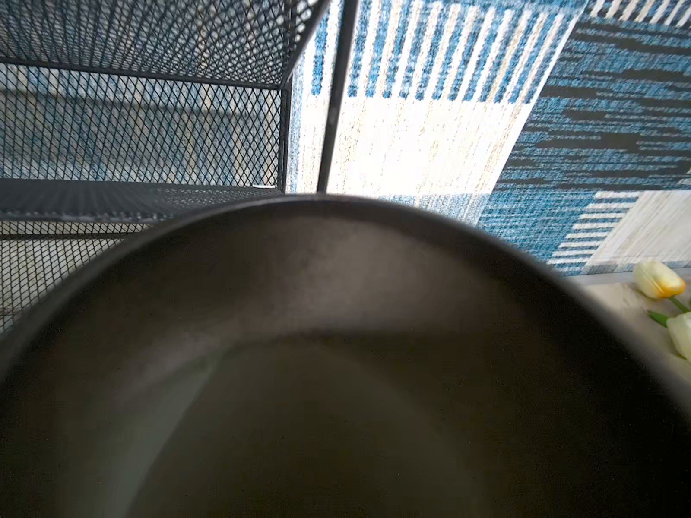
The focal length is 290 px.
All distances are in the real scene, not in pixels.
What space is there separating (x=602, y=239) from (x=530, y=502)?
0.485m

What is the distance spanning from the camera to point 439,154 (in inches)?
11.43

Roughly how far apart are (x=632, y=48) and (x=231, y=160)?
34.9cm

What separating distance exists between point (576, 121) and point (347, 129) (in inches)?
8.99

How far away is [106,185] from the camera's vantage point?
7.12 inches

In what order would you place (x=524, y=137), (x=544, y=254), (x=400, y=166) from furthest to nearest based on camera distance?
(x=544, y=254), (x=524, y=137), (x=400, y=166)

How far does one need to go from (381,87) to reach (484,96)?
0.315 feet

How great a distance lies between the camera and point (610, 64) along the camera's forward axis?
0.936ft

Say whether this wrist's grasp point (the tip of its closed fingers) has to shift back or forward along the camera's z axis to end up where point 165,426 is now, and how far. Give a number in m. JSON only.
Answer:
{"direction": "back", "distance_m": 0.052}

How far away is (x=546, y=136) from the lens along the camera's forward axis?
0.313m

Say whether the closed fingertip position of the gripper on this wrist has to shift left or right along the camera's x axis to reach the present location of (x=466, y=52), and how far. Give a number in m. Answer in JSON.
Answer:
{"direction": "right", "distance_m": 0.108}

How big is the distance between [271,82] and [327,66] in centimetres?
5.5

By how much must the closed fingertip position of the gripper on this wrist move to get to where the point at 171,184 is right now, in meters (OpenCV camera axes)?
(-0.121, -0.102, 0.114)

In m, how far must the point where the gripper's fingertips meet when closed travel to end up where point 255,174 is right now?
0.183

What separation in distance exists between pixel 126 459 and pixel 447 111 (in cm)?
29.6

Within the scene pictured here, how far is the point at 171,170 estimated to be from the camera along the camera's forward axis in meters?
0.211

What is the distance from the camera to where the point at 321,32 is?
200 mm

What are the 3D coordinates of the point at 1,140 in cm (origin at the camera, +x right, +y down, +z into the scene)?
(-23.7, -7.7, 16.4)

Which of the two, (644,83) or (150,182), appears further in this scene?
(644,83)

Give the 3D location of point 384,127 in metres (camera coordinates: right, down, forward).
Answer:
(0.032, -0.107, 0.257)

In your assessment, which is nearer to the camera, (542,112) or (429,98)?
(429,98)

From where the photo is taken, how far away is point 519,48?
9.90 inches

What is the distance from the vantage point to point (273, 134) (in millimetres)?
210

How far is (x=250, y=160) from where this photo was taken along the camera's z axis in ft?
0.722

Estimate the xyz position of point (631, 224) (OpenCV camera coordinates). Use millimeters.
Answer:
(363, -43, 437)

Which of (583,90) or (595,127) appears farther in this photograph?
(595,127)

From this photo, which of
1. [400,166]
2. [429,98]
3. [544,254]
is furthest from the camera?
[544,254]
